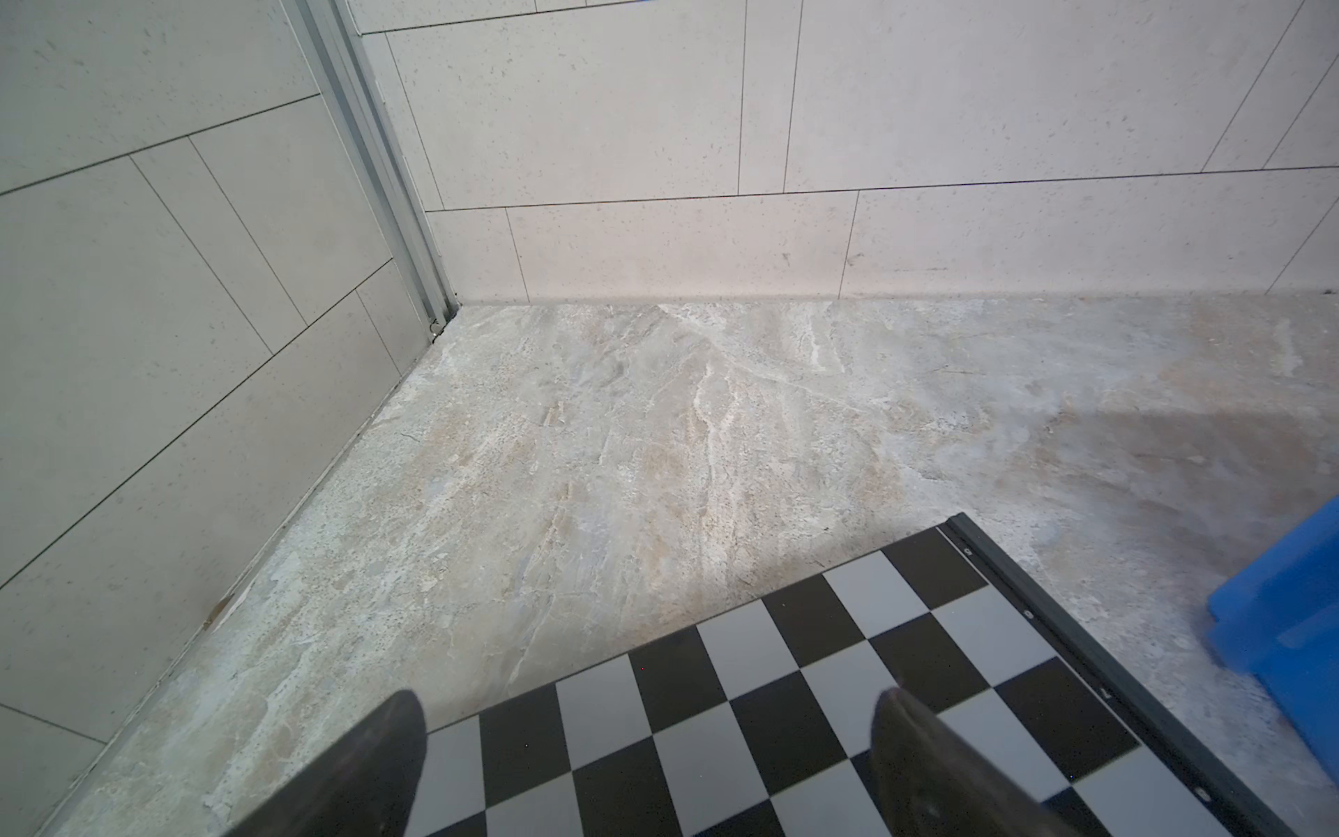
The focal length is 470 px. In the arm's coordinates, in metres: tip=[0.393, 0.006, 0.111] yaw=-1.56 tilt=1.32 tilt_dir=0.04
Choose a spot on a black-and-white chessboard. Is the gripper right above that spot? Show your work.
Black-and-white chessboard: pixel (708, 734)
Spot straight below the gripper: (677, 790)
Gap right in the picture: about 0.010 m
Gap up in the picture: about 0.013 m
Picture right, in the arm's axes = (cos(yaw), sin(yaw)) = (cos(-1.56), sin(-1.56)) = (0.011, -1.000)
Picture up, in the arm's axes = (-sin(yaw), cos(yaw)) = (1.000, 0.011)
Move = gap right * picture right + gap up * picture up = 0.010 * (0.011, -1.000) + 0.013 * (1.000, 0.011) = (0.013, -0.010) m
Target = tip + move = (0.393, 0.006) + (0.013, -0.010) = (0.406, -0.004) m
Length of the move = sqrt(0.013^2 + (-0.010)^2) = 0.016 m
Lined up (within 0.02 m)? 0.016 < 0.02, so yes
